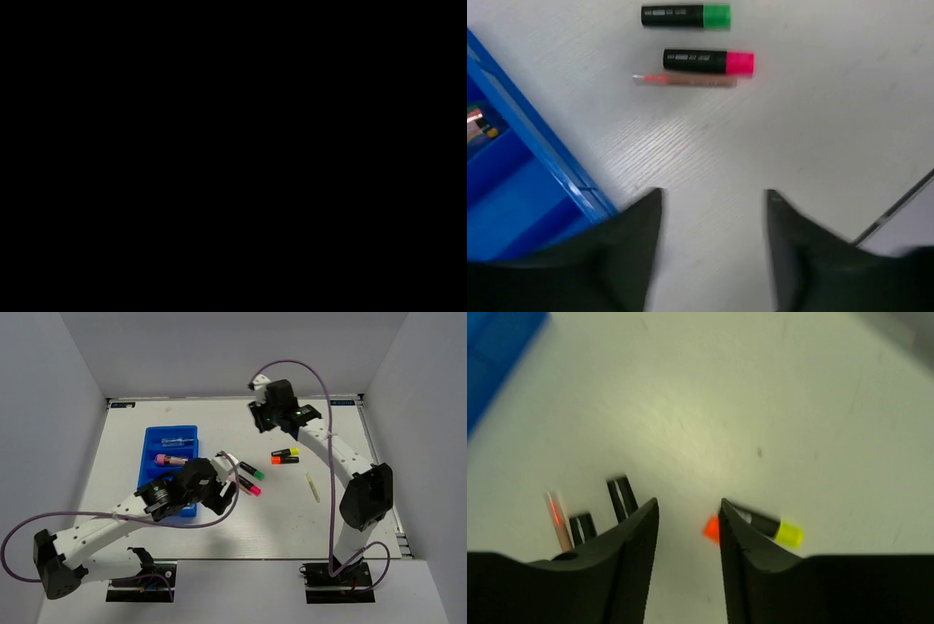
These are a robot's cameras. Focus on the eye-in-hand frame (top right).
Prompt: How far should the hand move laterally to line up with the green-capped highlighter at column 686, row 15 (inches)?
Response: left by 1.6

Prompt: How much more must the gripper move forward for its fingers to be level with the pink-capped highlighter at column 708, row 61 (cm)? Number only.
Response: 23.8

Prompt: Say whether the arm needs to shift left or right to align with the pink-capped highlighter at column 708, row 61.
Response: left

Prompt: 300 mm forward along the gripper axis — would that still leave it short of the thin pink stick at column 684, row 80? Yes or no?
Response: No

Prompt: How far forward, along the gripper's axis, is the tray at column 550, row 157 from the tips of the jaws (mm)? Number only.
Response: 99

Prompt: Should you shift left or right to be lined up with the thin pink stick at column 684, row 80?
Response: left

